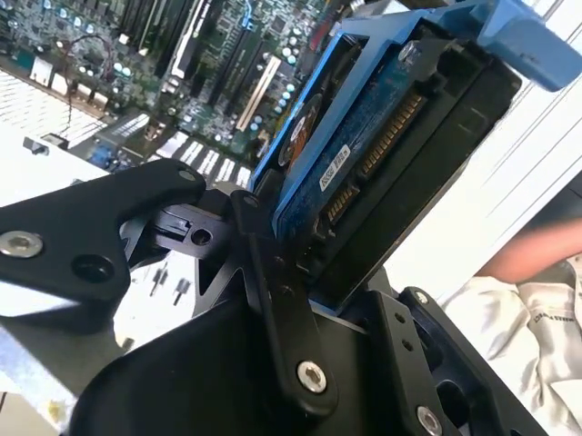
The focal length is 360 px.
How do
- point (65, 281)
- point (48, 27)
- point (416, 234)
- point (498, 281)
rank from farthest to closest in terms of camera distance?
point (498, 281) > point (416, 234) > point (48, 27) > point (65, 281)

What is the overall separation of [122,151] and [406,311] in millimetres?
291

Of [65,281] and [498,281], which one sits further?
[498,281]

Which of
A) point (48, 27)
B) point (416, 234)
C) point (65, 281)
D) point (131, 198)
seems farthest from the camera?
point (416, 234)

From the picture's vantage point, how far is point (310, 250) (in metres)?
0.103

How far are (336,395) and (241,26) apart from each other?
0.376 metres

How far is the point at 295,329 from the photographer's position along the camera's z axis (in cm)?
7.2

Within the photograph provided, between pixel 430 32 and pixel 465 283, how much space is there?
53.4 cm

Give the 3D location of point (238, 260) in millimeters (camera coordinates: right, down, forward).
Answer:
(-13, 11, 92)

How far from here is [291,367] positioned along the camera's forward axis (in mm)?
63

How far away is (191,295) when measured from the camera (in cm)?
55.3

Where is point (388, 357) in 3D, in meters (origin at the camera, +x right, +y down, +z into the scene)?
(0.022, 0.031, 0.080)

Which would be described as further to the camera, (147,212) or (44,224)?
(147,212)

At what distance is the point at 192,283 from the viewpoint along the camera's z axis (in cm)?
53.8

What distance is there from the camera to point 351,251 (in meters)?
0.099

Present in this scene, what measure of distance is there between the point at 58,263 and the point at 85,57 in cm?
38.8

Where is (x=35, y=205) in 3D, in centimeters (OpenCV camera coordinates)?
(-5.1, -0.2, 7.2)

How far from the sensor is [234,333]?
74mm

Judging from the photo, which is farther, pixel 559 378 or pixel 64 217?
pixel 559 378

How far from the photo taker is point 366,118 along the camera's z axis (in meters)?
0.100

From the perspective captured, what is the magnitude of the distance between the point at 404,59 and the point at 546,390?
0.620 m

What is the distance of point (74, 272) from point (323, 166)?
7.3cm

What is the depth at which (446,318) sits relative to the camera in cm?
11.3
